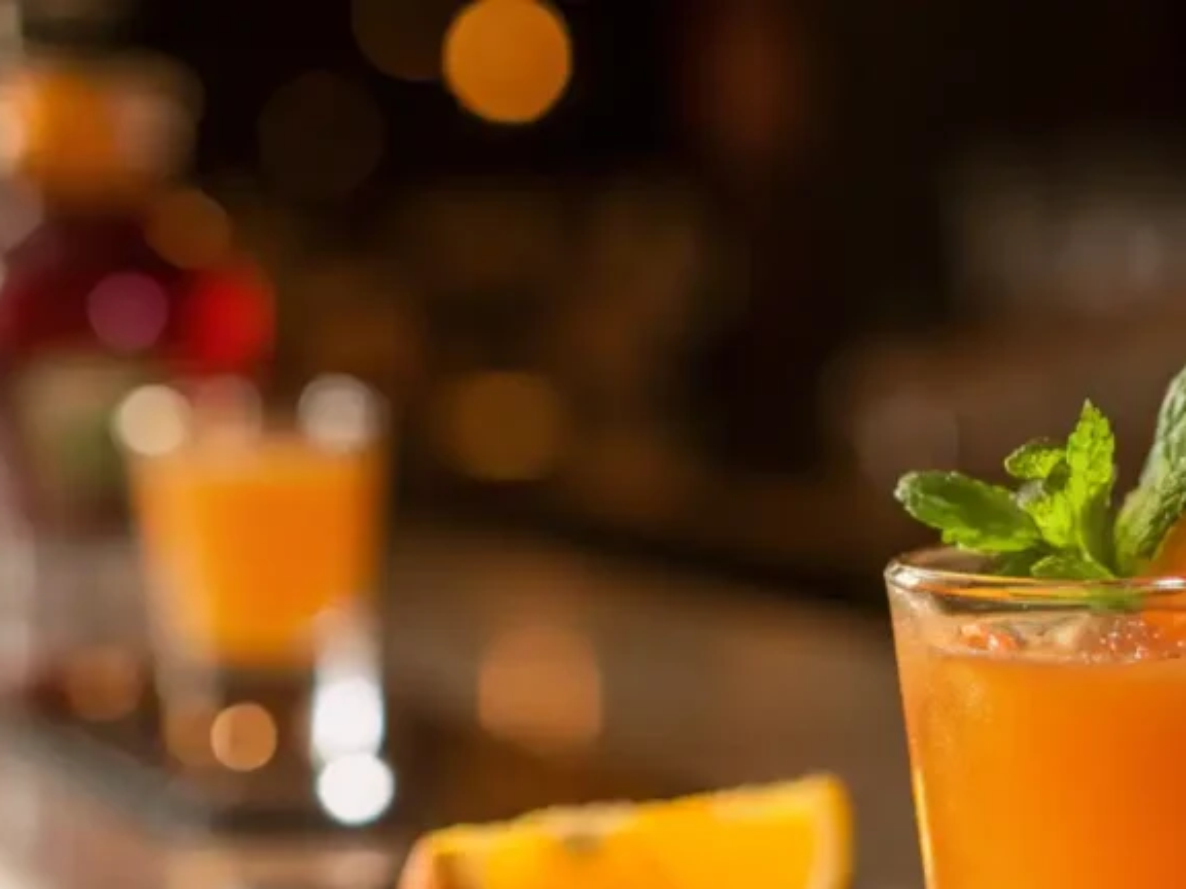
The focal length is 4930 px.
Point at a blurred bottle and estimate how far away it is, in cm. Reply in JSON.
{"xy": [73, 361], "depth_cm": 94.6}
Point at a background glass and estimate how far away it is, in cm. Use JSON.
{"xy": [266, 585], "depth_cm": 86.4}
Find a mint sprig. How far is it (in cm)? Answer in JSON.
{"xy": [1086, 478], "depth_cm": 54.6}
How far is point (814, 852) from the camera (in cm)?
65.9
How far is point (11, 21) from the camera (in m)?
0.983
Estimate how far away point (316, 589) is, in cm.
86.8
